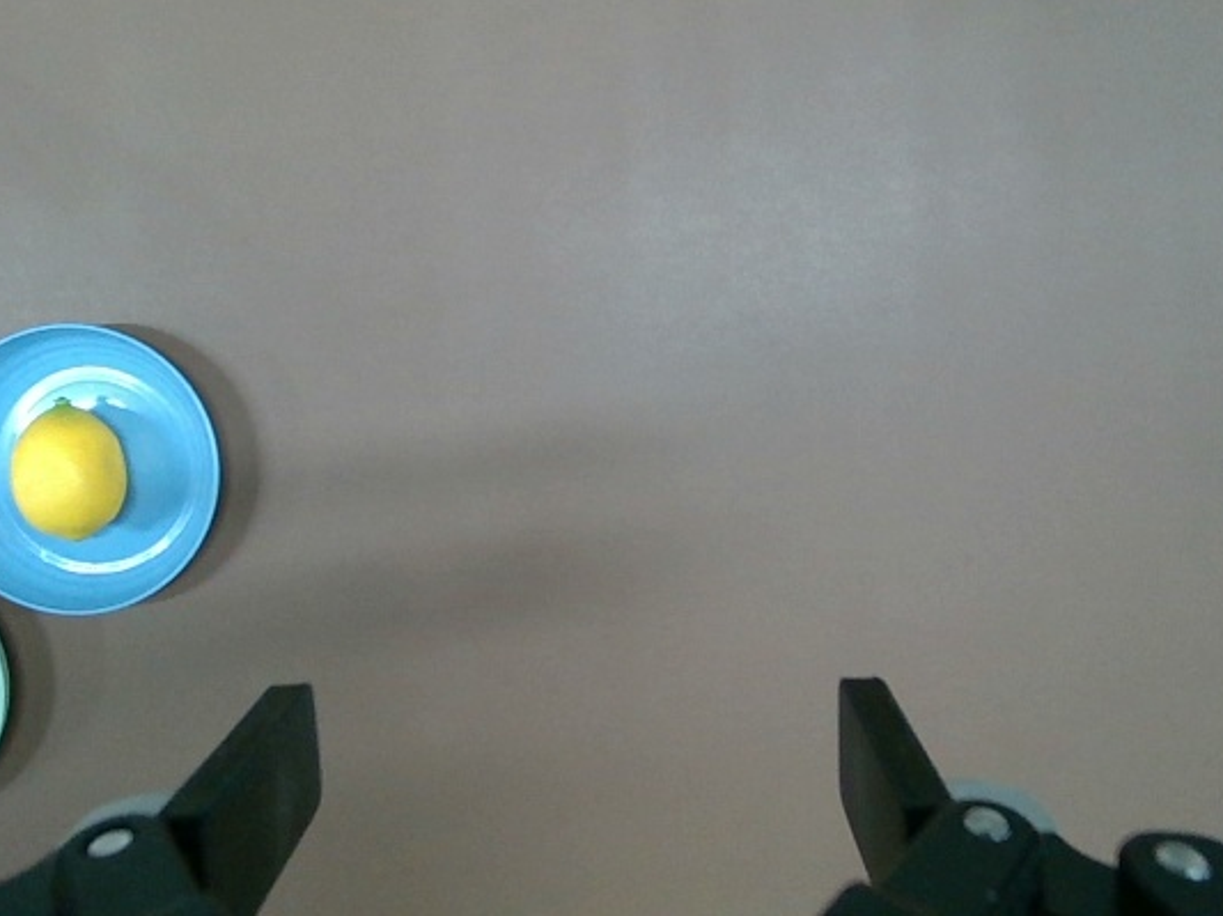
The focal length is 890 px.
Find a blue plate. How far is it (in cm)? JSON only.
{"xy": [99, 370], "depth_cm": 60.4}
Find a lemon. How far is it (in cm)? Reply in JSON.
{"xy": [69, 474], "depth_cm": 55.7}
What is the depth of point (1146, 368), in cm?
61.5
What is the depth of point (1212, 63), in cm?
60.4
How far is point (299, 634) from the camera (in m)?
0.624
